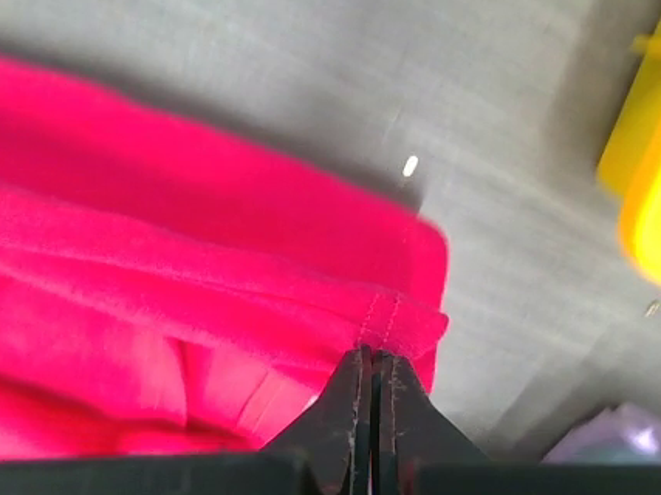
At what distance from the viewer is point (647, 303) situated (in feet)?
0.804

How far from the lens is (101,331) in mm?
224

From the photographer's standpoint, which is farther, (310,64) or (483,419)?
(483,419)

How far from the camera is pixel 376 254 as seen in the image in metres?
0.220

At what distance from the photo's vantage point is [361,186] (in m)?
0.222

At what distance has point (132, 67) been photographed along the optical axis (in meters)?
0.205

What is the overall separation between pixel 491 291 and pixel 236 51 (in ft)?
0.425

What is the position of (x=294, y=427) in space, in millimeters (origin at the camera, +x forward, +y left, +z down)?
(94, 6, 28)

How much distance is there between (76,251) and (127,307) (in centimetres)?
2.4

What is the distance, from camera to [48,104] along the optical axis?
0.653 ft

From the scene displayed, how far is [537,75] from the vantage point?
0.210m

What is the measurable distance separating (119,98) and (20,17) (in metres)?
0.036

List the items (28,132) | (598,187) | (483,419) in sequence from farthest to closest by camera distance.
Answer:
(483,419)
(598,187)
(28,132)

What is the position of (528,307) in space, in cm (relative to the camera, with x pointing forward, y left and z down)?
(24.3, -8.2, 2.4)

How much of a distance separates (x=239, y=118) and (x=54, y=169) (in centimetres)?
6.1

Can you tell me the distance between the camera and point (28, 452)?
229 mm

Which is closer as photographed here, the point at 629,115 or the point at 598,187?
the point at 629,115

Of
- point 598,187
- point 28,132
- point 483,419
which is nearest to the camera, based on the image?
point 28,132

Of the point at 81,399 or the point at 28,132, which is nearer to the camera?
the point at 28,132

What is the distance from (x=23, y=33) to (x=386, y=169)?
122 mm

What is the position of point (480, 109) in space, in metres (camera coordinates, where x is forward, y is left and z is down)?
(0.214, -0.053, -0.049)

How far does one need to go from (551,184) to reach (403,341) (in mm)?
103

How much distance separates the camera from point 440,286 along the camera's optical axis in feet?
0.746
